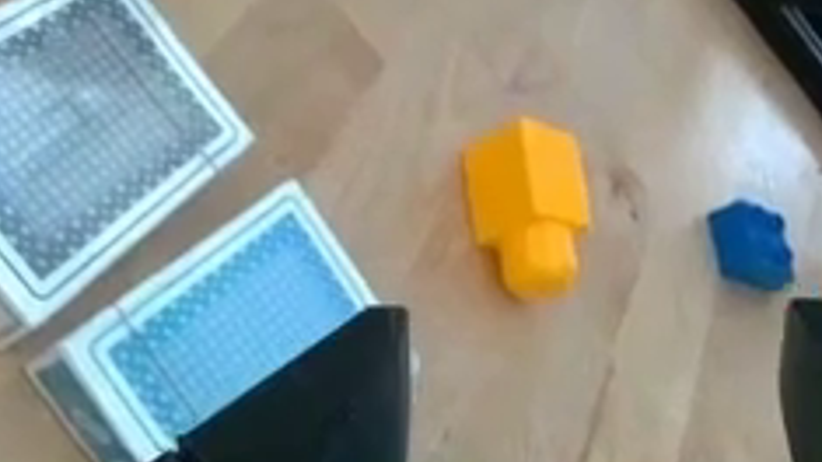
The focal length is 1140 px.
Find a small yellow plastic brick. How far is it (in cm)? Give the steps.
Pixel: (526, 159)
Edge pixels: (514, 120), (544, 296)
Size in the image = sqrt((544 - 514)**2 + (296 - 120)**2) = 179 px
Real size ~ 6.2 cm
Distance from the camera = focal length * real size / size in the image = 1140 * 6.2 / 179 = 39.5 cm
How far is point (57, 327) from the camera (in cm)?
27.1
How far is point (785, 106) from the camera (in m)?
0.65
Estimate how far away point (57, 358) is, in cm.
25.4
